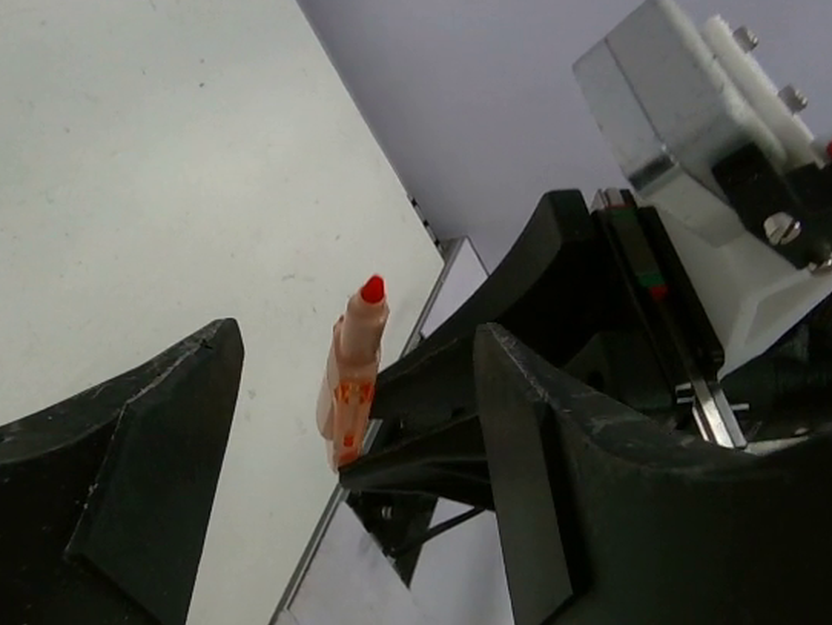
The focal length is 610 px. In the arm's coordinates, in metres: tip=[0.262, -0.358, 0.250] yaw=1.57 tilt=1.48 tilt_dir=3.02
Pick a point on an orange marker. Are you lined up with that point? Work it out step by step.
Orange marker: at (346, 400)
Where the gripper would land, going straight down: (355, 336)
Offset right in the image ≈ 0.022 m
Offset up in the image ≈ -0.006 m
Image right, in the arm's axes = (cos(yaw), sin(yaw)) = (cos(1.57), sin(1.57)) = (0.001, 1.000)
Image up, in the arm's axes = (-sin(yaw), cos(yaw)) = (-1.000, 0.001)
Move = offset right * image right + offset up * image up = 0.022 * (0.001, 1.000) + (-0.006) * (-1.000, 0.001) = (0.006, 0.022) m
Target = tip + move = (0.262, -0.358) + (0.006, 0.022) = (0.268, -0.336) m
Length of the move = sqrt(0.006^2 + 0.022^2) = 0.023 m
Lined up (within 0.02 m)? 0.023 >= 0.02, so no
